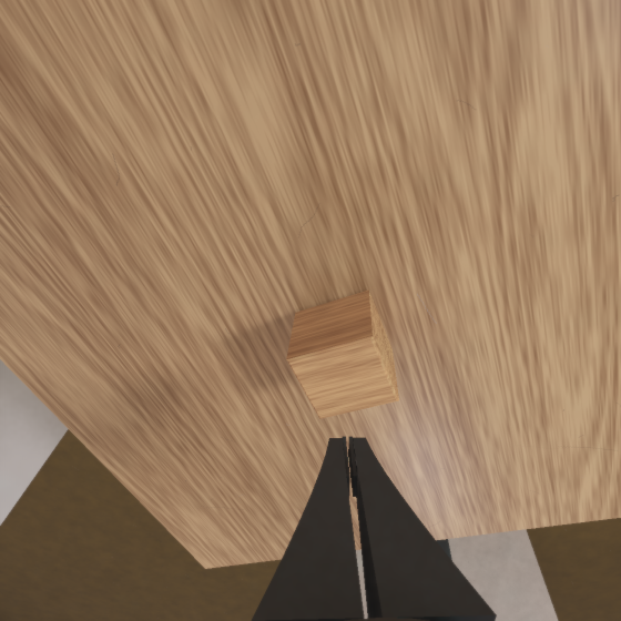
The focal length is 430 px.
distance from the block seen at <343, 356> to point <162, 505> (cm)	21.7
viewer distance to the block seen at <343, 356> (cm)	16.9
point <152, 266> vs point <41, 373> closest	point <152, 266>
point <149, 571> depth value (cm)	190.6
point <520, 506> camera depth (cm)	27.4
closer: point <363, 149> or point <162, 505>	point <363, 149>
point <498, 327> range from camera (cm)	20.0
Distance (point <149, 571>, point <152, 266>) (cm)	218.3
